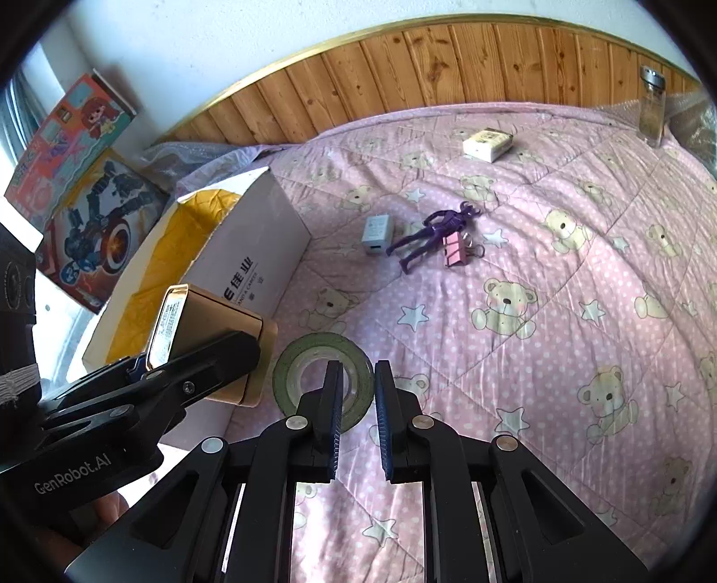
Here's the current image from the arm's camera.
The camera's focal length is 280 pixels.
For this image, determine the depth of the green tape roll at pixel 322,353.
0.132 metres.
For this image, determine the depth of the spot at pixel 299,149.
0.601 metres.
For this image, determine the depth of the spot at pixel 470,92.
0.427 metres.
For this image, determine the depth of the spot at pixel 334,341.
0.133 metres.
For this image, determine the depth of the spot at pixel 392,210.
0.342 metres.
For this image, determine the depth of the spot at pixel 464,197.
0.317 metres.
